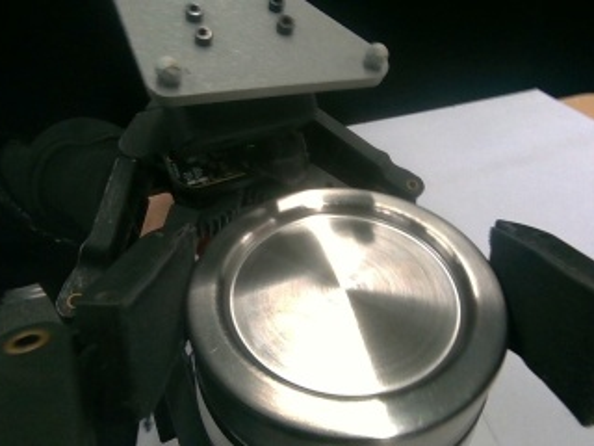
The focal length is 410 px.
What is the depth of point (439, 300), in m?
0.084
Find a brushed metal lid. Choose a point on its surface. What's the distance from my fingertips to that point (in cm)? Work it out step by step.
Where the fingertips would meet: at (337, 246), depth: about 11.2 cm
Brushed metal lid: at (348, 311), depth: about 8.1 cm
Ahead = object depth - fingertip depth = 8.1 - 11.2 = -3.1 cm
Right of the fingertips: about 0.0 cm
Down from the fingertips: about 1.1 cm
Straight-line distance = sqrt(ahead^2 + right^2 + down^2) = sqrt((-3.1)^2 + 0.0^2 + 1.1^2) = 3.3 cm
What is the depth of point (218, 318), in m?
0.080
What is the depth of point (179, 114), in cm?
12.2
